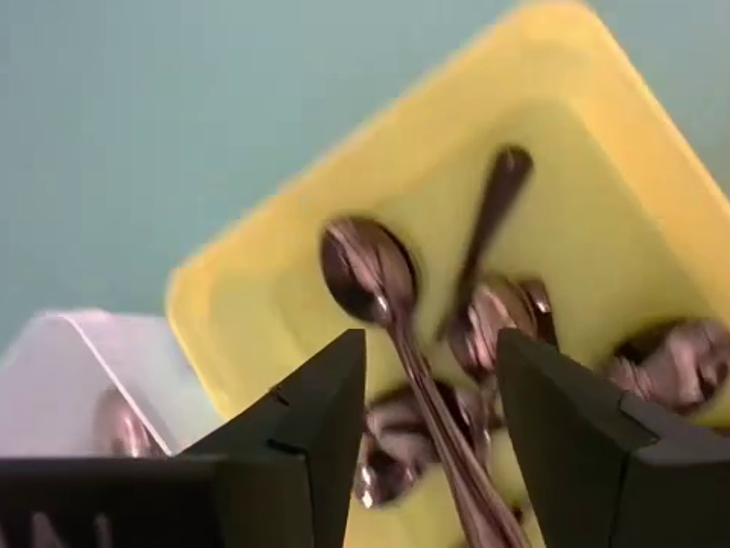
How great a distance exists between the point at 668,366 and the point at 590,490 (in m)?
0.13

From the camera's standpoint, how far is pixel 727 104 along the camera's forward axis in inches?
7.29

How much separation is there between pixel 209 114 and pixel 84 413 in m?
0.19

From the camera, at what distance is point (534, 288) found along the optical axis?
0.680 ft

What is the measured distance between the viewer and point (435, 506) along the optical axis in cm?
22.7

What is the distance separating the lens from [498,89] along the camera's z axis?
19.5 centimetres

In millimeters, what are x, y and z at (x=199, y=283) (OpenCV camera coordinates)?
(-67, 4, 208)

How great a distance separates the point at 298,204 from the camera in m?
0.21

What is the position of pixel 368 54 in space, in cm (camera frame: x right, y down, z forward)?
(0.2, -10.4, 23.3)

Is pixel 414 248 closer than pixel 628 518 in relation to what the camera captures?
No

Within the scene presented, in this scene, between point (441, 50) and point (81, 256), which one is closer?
point (441, 50)

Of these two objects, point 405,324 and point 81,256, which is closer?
point 405,324

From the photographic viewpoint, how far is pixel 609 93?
0.537 feet

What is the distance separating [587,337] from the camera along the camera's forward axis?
202 mm

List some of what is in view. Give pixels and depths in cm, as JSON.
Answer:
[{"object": "yellow tray", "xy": [604, 130], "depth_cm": 19.3}]

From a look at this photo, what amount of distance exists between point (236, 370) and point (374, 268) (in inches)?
2.83

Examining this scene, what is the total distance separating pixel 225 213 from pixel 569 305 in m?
0.17

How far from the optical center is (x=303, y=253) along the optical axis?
246mm
